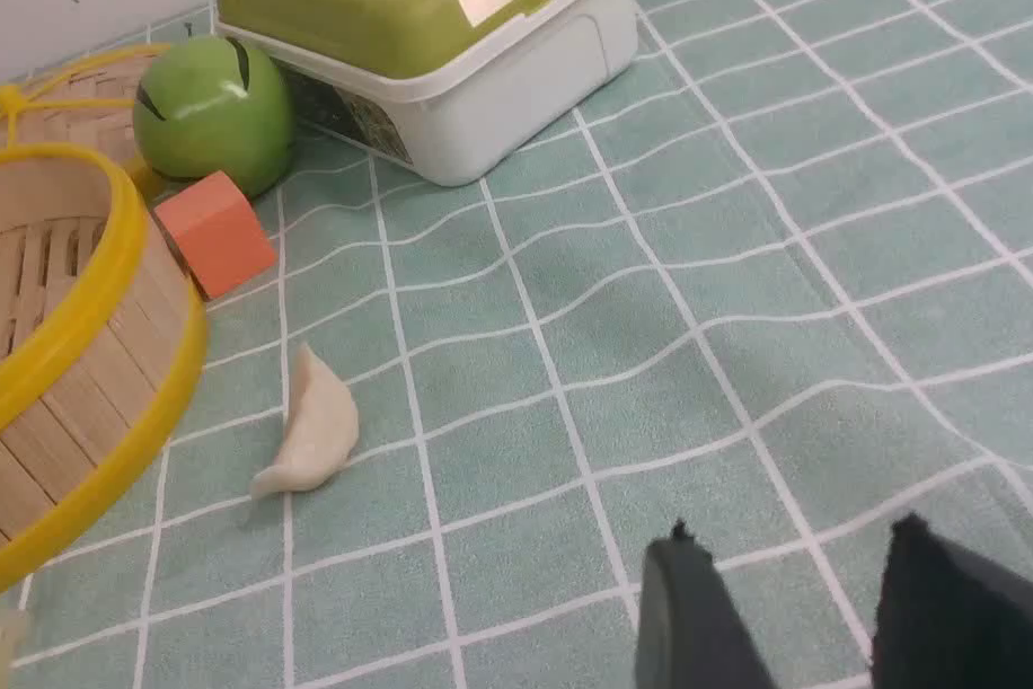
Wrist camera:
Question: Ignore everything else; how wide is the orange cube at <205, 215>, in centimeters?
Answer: about 3.6 centimeters

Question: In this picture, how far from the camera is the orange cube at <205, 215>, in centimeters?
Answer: about 42.7 centimeters

